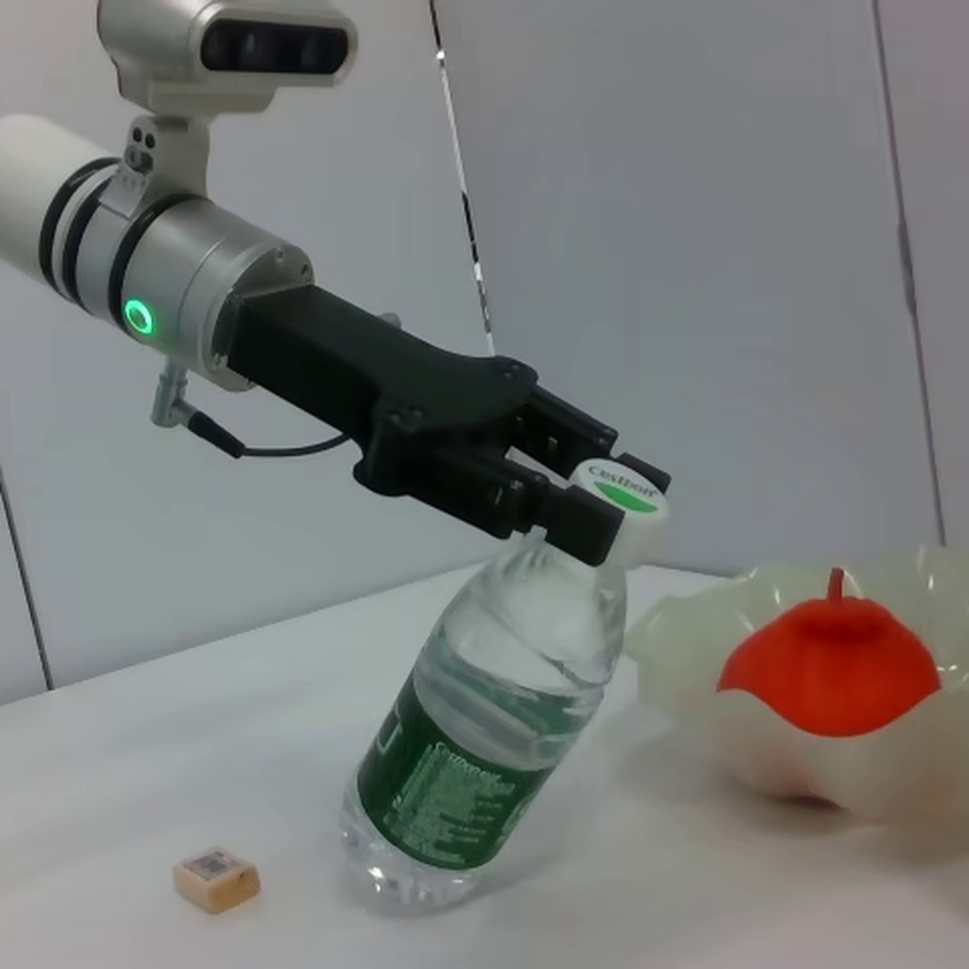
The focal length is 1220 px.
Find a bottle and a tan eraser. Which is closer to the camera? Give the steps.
Bottle: pixel (511, 675), depth ≈ 39.3 cm
Tan eraser: pixel (214, 879), depth ≈ 47.8 cm
Compare the depths: 39.3 < 47.8
Answer: bottle
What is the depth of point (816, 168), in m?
0.683
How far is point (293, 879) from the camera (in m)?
0.494
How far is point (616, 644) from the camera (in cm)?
39.0
